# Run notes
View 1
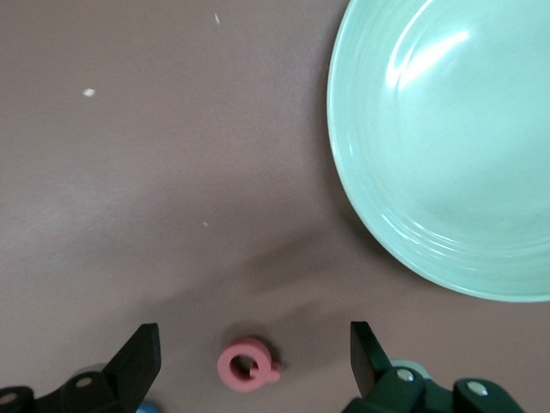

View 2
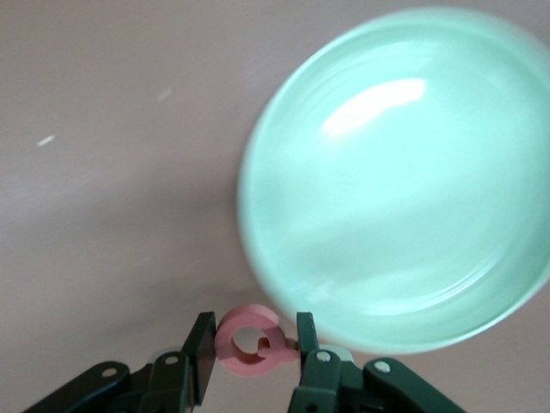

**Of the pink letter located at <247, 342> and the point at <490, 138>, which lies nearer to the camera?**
The point at <490, 138>

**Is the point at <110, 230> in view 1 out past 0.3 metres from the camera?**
No

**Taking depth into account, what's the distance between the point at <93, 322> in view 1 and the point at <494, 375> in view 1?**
~0.253 metres

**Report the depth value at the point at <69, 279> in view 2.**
~0.226 metres

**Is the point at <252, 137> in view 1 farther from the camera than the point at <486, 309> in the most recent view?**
No

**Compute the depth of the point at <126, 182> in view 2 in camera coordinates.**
~0.213 metres

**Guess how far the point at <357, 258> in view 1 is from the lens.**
~0.193 metres

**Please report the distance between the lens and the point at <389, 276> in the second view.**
~0.222 metres

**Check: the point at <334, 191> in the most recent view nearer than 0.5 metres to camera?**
Yes

